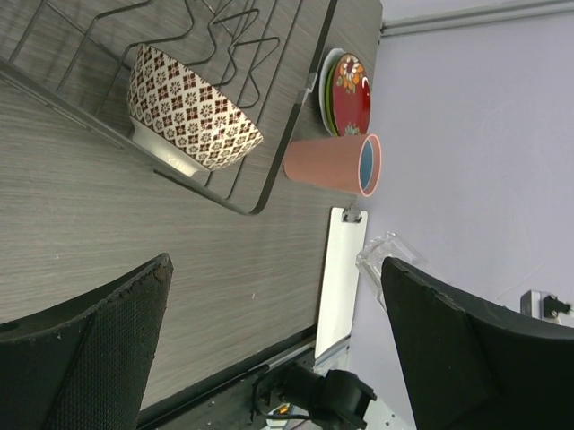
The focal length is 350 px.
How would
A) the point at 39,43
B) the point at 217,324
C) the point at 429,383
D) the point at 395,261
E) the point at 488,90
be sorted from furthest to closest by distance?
the point at 488,90 > the point at 217,324 > the point at 39,43 > the point at 395,261 > the point at 429,383

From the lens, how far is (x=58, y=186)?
0.28m

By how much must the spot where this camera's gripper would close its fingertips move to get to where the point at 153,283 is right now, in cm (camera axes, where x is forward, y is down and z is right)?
(-2.6, 0.5, -4.4)

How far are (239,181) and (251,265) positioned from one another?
0.413ft

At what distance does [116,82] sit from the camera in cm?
30.3

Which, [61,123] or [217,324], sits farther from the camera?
[217,324]

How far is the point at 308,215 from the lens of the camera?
2.046 ft

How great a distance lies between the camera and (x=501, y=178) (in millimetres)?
737

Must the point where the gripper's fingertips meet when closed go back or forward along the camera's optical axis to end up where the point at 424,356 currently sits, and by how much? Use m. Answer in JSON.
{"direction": "back", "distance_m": 0.046}

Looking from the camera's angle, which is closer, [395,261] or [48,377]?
[48,377]

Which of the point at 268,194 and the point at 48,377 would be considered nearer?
the point at 48,377

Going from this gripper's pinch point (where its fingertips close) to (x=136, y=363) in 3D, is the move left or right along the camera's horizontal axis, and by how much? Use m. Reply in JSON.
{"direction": "left", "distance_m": 0.044}

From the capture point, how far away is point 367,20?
28.74 inches

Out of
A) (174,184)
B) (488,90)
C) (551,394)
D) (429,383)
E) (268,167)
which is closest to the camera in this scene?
(551,394)

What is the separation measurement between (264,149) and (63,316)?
42.8cm

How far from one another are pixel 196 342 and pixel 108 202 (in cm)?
21.1

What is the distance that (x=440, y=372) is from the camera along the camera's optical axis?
0.306 ft

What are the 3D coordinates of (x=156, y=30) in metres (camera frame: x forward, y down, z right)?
(0.327, -0.176, -0.123)

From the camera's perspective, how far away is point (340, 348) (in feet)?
2.79

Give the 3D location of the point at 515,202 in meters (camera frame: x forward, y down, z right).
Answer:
(0.722, -0.031, 0.471)

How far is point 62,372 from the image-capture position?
0.07 metres

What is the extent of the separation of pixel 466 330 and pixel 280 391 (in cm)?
59.0

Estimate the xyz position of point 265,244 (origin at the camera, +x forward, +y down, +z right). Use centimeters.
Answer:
(52.5, 4.0, -3.3)

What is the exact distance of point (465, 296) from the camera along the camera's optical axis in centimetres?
9.7

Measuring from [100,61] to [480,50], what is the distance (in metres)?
0.79

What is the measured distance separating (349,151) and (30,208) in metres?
0.35

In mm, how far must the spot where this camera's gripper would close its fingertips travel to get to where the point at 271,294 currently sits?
420
